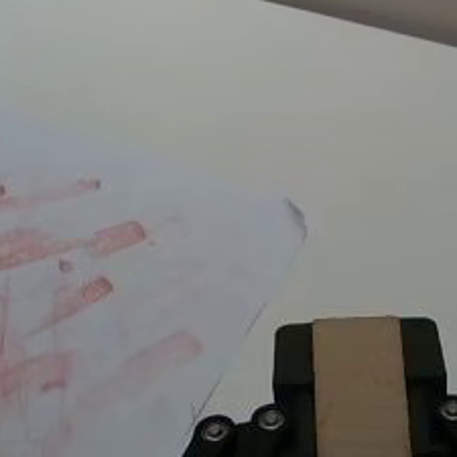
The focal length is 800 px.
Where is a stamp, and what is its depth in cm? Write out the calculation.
Pixel: (362, 409)
Edge pixels: (315, 415), (406, 412)
Apparent span = sqrt((406 - 315)**2 + (415 - 412)**2) = 91 px
Actual span ~ 1.6 cm
Distance from the camera = focal length * actual span / apparent span = 800 * 1.6 / 91 = 14.1 cm
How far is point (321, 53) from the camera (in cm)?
37.3
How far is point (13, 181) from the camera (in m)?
0.321
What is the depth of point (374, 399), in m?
0.144
